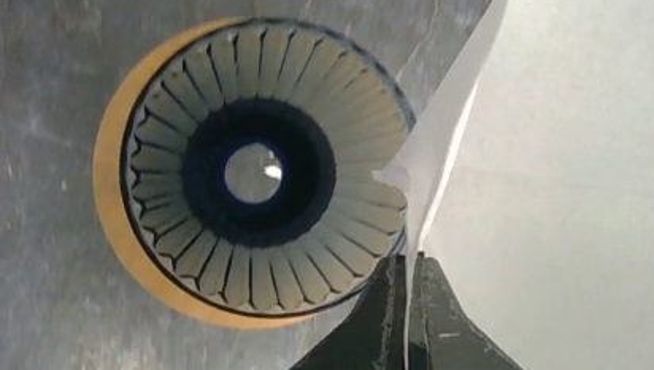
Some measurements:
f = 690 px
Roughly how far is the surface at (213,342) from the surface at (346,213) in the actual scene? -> 17.3 cm
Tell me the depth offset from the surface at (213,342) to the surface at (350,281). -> -14.0 cm
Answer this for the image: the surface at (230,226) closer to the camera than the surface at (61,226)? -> Yes
